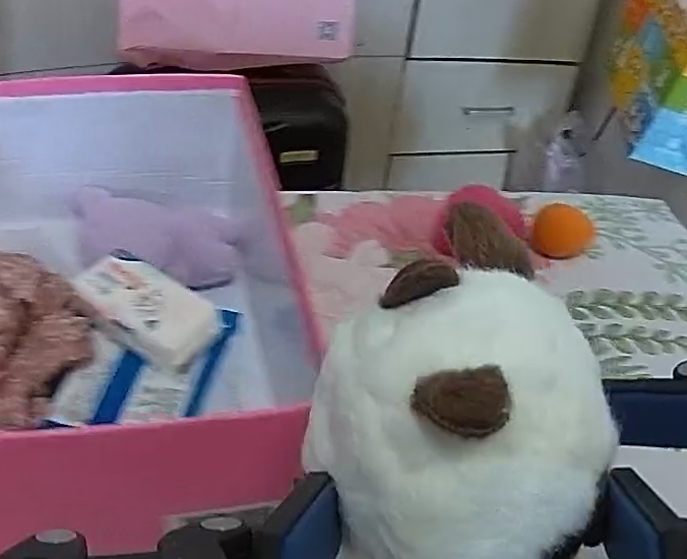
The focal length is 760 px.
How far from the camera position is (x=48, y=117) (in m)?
0.458

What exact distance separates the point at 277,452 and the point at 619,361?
0.282 meters

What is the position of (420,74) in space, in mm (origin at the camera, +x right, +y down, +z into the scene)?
(123, -348, 1253)

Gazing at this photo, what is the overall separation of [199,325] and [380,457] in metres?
0.269

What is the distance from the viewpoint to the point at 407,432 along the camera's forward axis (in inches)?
5.37

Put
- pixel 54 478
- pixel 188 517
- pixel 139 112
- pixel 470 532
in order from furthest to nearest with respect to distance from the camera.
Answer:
pixel 139 112 > pixel 188 517 > pixel 54 478 > pixel 470 532

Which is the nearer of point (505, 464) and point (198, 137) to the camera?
point (505, 464)

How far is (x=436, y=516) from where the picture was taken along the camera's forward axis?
0.131 meters

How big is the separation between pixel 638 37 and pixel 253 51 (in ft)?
1.787

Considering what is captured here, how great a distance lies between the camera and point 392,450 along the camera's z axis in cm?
13.6

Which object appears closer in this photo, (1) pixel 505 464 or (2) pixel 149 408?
(1) pixel 505 464

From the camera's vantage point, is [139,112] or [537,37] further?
[537,37]

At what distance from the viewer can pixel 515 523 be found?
129mm

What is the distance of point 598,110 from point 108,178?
3.374ft

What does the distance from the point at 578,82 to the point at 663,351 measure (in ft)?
3.209

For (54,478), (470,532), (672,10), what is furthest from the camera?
(672,10)

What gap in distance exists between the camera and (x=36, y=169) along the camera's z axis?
1.566ft

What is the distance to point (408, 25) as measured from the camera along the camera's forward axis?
3.888 ft

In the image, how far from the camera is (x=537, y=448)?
0.131 metres

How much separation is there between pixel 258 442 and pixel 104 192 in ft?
0.924

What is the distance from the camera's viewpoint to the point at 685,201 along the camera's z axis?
41.00 inches

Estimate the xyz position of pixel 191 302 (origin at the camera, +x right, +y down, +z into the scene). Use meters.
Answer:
(-0.082, 0.012, 0.403)

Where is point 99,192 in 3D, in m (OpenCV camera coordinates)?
(-0.164, -0.058, 0.487)
